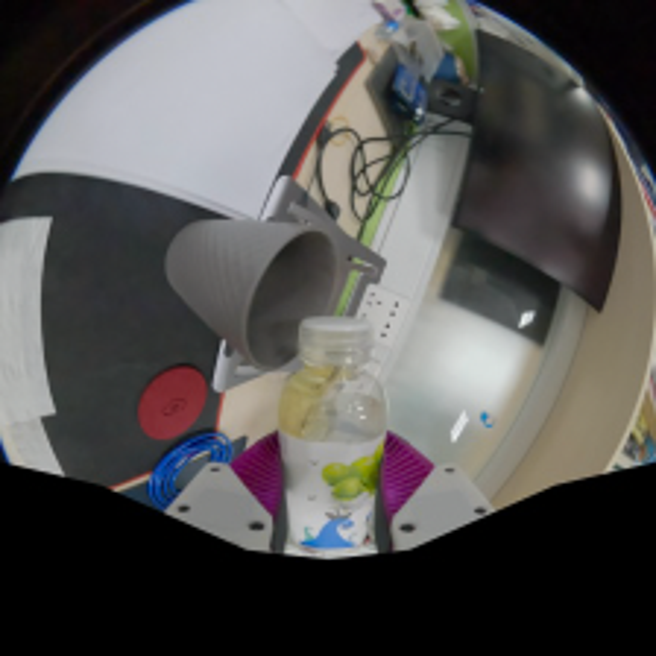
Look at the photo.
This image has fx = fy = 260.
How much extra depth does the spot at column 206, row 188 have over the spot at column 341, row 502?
Just about 4.5 cm.
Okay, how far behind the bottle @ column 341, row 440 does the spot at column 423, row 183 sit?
Approximately 29.1 cm.
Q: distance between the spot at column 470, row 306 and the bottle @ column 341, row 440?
Best guess: 38.9 cm.
